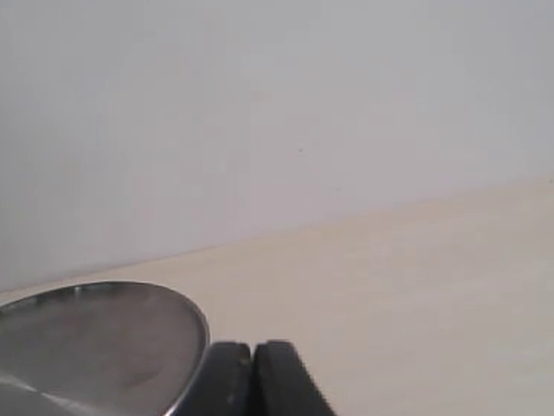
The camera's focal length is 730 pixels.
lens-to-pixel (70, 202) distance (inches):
26.7
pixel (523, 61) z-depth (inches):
26.6
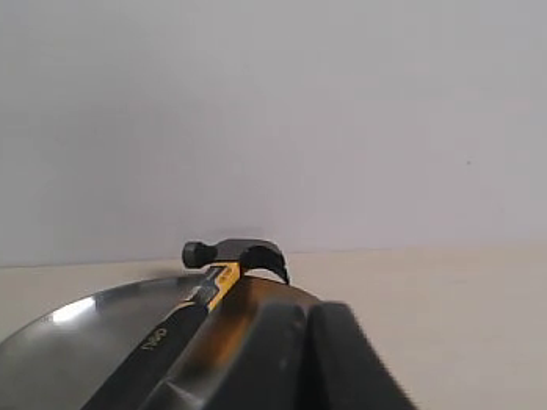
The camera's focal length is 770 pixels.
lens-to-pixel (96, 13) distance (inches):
25.4
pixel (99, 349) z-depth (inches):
23.6
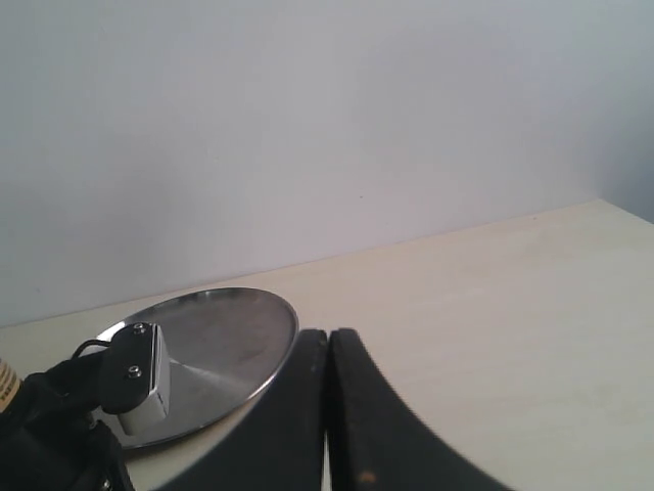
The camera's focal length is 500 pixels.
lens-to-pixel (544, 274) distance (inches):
22.4
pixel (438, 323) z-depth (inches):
20.4
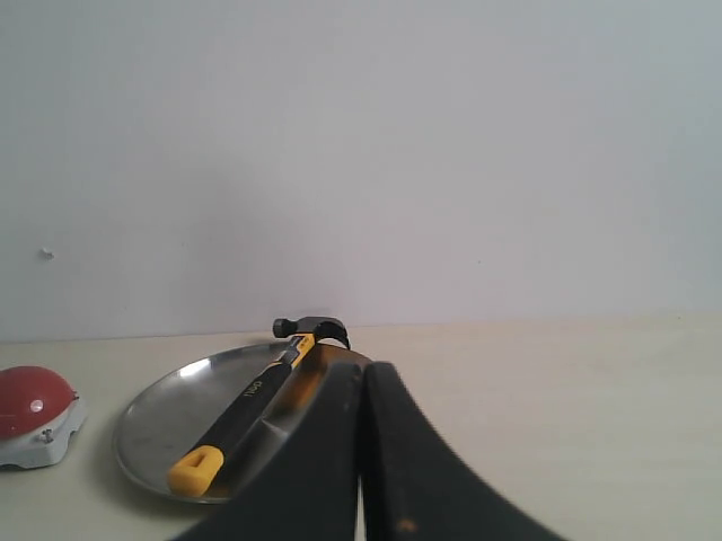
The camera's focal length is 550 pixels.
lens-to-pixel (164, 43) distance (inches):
24.0
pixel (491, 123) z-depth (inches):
24.3
